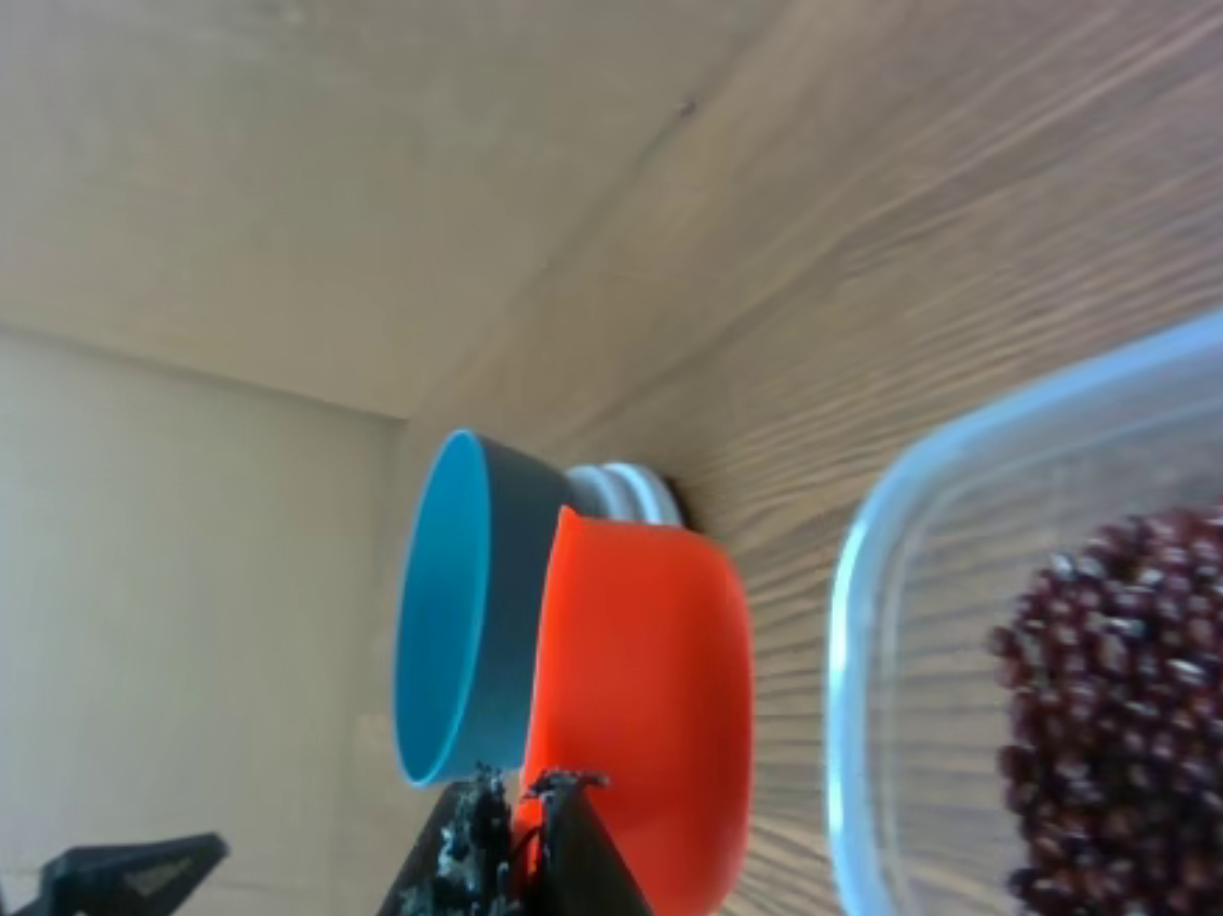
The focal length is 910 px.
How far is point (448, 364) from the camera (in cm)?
97.0
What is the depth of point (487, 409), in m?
0.813
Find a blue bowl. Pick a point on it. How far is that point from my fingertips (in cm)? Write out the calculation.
Where the fingertips would meet: pixel (538, 831), depth: about 9.5 cm
Blue bowl: pixel (495, 492), depth: about 37.2 cm
Forward = object depth - fingertip depth = 37.2 - 9.5 = 27.7 cm
Right of the fingertips: about -1.8 cm
Down from the fingertips: about -3.7 cm
Straight-line distance = sqrt(forward^2 + right^2 + down^2) = sqrt(27.7^2 + (-1.8)^2 + (-3.7)^2) = 28.0 cm
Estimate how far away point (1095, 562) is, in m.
0.187
